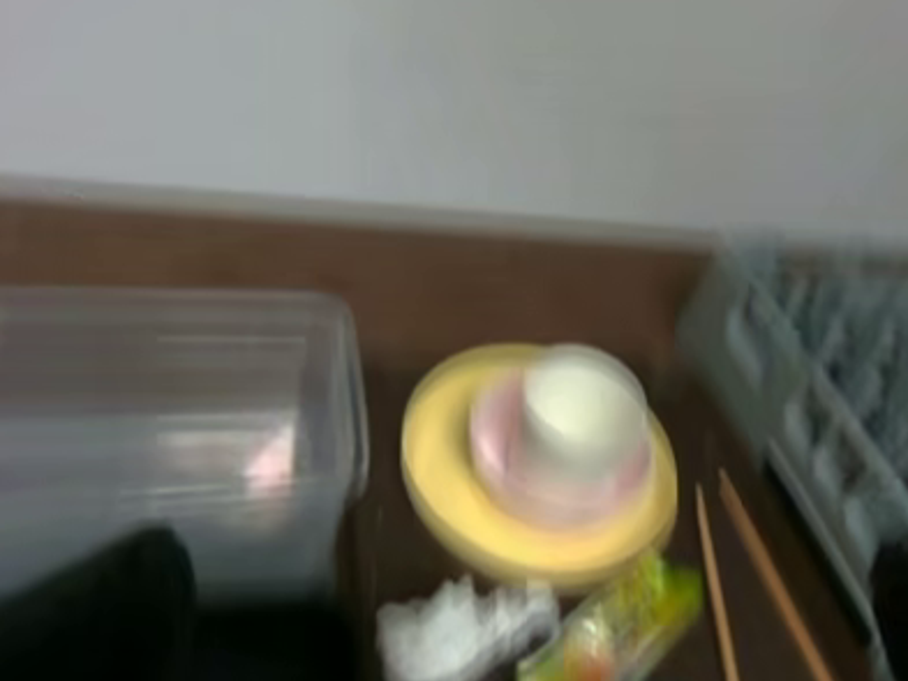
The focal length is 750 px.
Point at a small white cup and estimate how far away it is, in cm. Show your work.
Location: (585, 409)
Endpoints: (523, 412), (645, 412)
Size in pixels = 645 - 523 = 122 px
Actual size ≈ 7.4 cm
Depth = focal length × actual size / size in pixels = 750 × 7.4 / 122 = 45.5 cm
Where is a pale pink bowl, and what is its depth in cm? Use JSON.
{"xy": [555, 502], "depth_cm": 43.8}
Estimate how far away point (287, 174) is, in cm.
65.0
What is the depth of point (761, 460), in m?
0.547
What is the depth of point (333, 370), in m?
0.428
